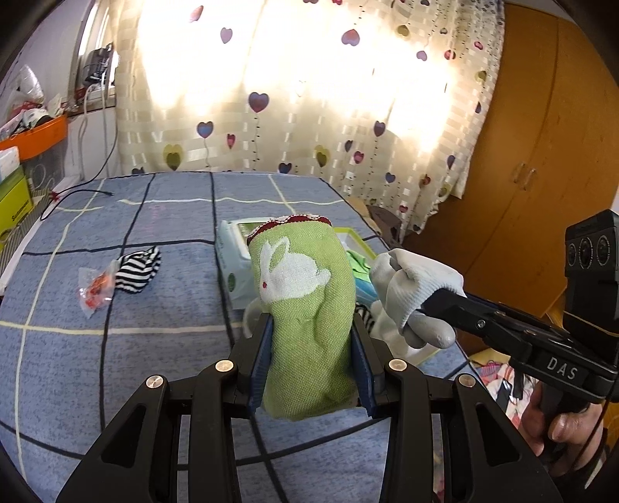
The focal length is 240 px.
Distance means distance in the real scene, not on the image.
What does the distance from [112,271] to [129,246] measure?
3.34 inches

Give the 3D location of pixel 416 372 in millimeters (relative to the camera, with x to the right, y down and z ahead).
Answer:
(39, 40, 72)

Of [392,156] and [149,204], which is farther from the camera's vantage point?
[392,156]

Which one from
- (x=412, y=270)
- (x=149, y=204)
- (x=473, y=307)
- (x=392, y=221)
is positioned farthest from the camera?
(x=392, y=221)

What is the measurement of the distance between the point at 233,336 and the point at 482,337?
0.248 metres

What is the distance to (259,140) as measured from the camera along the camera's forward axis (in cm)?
66.4

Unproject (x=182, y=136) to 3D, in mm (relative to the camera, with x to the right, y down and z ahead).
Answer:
(-328, -325, 502)

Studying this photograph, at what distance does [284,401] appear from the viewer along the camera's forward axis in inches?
3.72

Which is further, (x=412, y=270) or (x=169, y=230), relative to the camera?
(x=169, y=230)

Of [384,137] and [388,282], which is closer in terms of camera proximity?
[388,282]

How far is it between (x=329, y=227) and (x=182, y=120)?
0.587m

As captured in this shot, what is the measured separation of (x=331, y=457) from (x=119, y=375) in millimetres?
238

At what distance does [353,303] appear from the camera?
115 millimetres

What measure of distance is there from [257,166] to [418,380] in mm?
765

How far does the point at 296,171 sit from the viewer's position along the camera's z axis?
76.2cm

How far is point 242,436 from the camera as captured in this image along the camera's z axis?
0.579 ft

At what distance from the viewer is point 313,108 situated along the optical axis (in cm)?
62.4

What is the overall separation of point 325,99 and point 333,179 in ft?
0.949

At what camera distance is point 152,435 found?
0.133 feet

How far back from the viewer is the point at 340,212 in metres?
0.560

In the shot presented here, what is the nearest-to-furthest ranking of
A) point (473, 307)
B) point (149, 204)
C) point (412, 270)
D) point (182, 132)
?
point (473, 307) < point (412, 270) < point (149, 204) < point (182, 132)

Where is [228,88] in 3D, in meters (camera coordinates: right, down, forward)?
(-0.218, -0.474, 0.505)

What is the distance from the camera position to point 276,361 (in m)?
0.101
